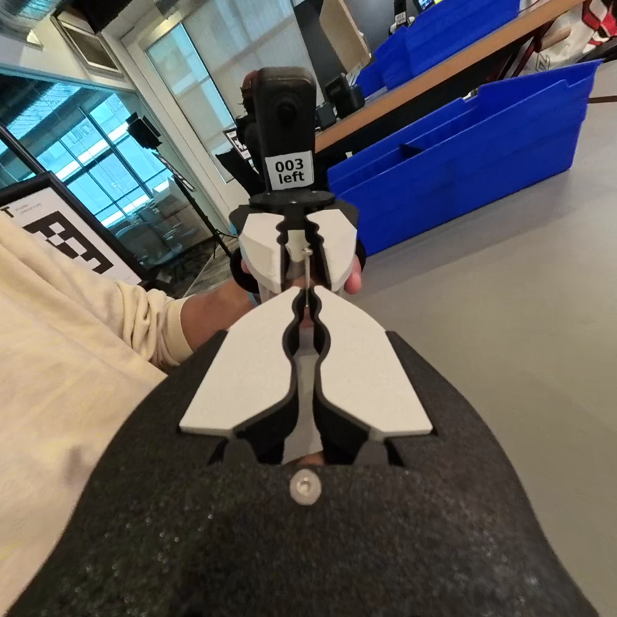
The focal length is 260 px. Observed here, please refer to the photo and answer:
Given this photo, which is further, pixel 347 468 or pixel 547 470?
pixel 547 470

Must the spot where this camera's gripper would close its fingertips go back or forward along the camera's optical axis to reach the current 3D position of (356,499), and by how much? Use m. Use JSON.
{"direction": "back", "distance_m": 0.096}

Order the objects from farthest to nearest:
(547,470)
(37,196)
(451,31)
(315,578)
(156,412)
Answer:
1. (451,31)
2. (37,196)
3. (547,470)
4. (156,412)
5. (315,578)

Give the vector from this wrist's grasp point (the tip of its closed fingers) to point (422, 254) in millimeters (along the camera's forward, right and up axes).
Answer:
(184, 144, 59)

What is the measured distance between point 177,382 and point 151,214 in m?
5.09

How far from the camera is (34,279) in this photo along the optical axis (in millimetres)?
273

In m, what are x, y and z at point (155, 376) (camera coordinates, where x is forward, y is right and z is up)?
(0.342, -0.203, -0.089)

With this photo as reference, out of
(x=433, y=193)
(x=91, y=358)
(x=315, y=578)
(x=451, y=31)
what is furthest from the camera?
(x=451, y=31)

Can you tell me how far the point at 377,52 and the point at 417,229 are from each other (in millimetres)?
736

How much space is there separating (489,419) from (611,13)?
1433 mm

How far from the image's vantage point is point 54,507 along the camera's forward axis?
0.661 feet

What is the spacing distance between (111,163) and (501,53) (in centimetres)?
528.9

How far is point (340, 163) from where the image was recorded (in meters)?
0.48

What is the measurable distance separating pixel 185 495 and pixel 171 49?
5810 millimetres

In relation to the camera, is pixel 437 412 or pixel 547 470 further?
pixel 547 470

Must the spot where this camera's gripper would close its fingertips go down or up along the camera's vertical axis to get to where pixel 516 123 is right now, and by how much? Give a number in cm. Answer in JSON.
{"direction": "up", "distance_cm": 19.1}

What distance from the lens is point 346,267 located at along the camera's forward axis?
0.441 feet

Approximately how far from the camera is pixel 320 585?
38mm

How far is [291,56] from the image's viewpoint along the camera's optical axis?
3871 mm

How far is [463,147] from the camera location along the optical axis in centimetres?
29.3

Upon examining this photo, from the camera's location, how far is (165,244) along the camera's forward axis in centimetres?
425.3

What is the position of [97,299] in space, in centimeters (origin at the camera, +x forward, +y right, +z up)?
(34.2, -27.9, 1.1)

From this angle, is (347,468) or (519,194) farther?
(519,194)

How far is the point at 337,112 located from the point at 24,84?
4234 millimetres

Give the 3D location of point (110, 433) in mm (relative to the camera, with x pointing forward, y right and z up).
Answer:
(259, -198, -126)

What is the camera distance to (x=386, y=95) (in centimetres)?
60.1

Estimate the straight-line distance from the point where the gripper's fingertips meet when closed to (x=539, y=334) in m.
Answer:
0.18
